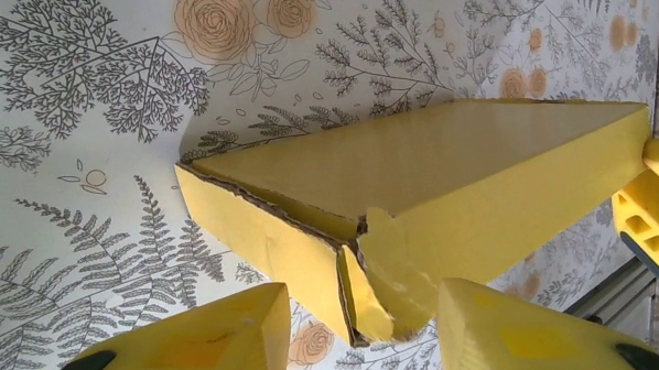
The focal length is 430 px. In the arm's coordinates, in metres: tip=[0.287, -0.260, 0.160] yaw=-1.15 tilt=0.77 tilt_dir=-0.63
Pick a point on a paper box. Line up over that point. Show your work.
Paper box: pixel (364, 213)
Spot straight below the gripper: (170, 196)
Offset right in the image ≈ 0.016 m
Offset up in the image ≈ 0.013 m (as if seen from straight overhead; perspective puts the point's pixel below the landing spot)
Image right, in the arm's axes = (cos(yaw), sin(yaw)) = (cos(-1.15), sin(-1.15)) = (0.408, -0.913)
Image up, in the arm's axes = (-sin(yaw), cos(yaw)) = (0.913, 0.408)
Move = offset right × image right + offset up × image up = 0.016 × (0.408, -0.913) + 0.013 × (0.913, 0.408) = (0.018, -0.009) m
Goal = tip + move = (0.287, -0.260) + (0.018, -0.009) = (0.305, -0.269) m
Distance to move = √(0.018² + (-0.009)²) = 0.02012 m
Lined up before the move (within 0.02 m)? 0.02012 ≥ 0.02, so no
